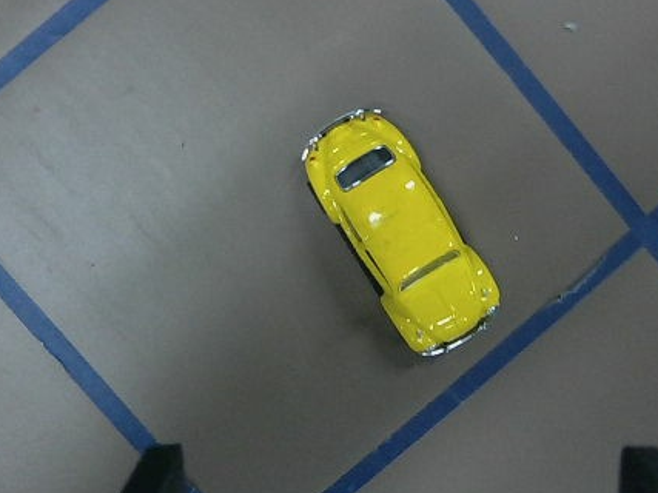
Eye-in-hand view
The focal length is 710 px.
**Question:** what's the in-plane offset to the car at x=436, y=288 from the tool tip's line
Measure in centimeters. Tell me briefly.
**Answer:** Approximately 2.8 cm right and 0.8 cm up.

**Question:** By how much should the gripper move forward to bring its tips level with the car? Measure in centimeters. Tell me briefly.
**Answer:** 14.2 cm.

